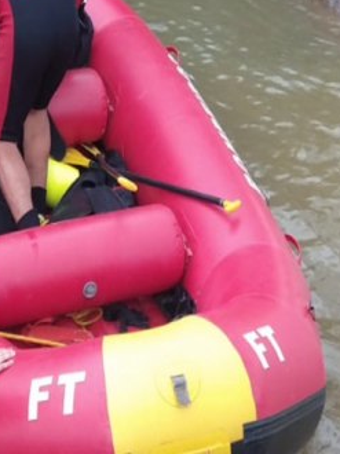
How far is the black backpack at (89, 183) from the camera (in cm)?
351.2
